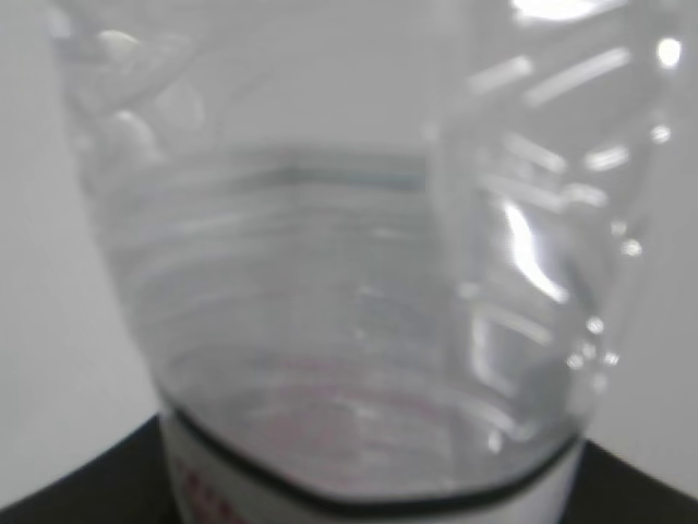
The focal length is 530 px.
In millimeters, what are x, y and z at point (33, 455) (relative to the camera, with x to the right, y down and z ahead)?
(-175, 118, 297)

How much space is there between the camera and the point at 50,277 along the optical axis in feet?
1.051

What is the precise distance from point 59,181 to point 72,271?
6.0 centimetres

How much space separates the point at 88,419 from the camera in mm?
306

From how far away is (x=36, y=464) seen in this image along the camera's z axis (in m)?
0.295

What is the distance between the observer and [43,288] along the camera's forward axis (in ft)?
1.044

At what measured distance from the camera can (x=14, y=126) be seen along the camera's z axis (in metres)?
0.319

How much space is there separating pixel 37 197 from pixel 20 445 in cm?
14.2

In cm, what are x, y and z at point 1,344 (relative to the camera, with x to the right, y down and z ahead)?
(-19.0, 5.6, 29.4)

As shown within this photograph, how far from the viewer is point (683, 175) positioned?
0.354 metres

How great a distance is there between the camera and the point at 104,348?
323 millimetres

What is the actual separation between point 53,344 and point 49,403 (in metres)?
0.033

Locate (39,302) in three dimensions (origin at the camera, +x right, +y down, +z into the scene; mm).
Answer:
(-184, 36, 318)

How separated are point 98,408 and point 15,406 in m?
0.042

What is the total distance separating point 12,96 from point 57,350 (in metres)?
0.152

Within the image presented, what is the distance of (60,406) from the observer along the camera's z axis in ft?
1.005

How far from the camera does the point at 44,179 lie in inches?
13.03
